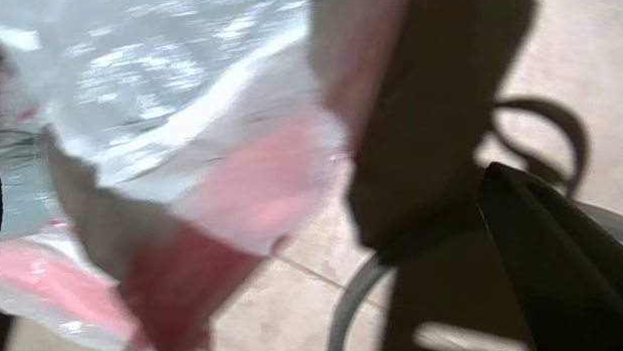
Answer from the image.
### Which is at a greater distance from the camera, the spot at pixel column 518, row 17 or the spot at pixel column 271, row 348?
spot at pixel column 271, row 348

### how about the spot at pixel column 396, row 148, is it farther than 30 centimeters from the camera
Yes.

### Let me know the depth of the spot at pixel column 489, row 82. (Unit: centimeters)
42.3

